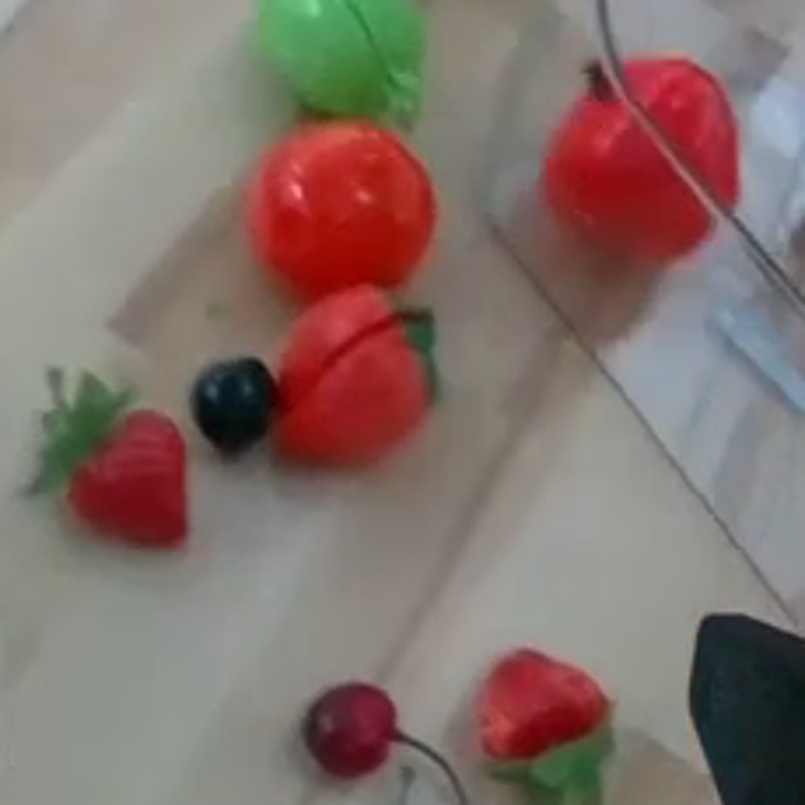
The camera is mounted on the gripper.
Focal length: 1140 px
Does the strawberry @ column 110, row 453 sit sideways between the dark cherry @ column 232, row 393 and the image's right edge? no
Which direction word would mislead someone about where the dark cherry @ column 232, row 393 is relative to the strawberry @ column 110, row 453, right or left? left
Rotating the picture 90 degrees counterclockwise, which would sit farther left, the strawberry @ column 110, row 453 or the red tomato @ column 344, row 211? the red tomato
